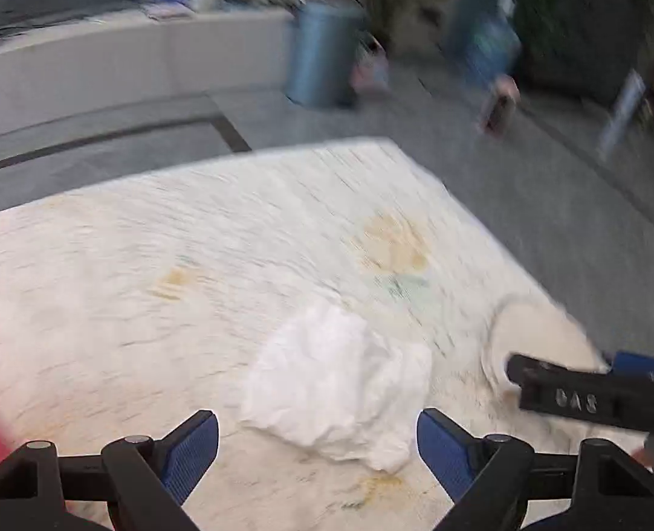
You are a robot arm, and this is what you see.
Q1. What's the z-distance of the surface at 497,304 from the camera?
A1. around 40.1 centimeters

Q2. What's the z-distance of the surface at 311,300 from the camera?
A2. around 36.9 centimeters

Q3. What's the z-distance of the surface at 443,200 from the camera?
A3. around 51.6 centimeters

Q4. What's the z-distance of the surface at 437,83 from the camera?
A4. around 208.0 centimeters

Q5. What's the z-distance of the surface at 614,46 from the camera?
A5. around 232.8 centimeters

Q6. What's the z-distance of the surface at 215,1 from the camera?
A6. around 142.1 centimeters

